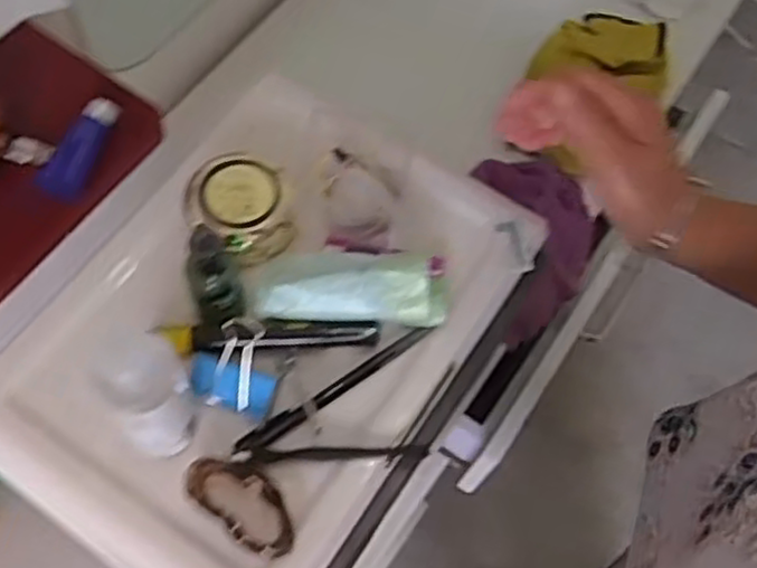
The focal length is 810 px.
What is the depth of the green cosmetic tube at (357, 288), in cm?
49.5
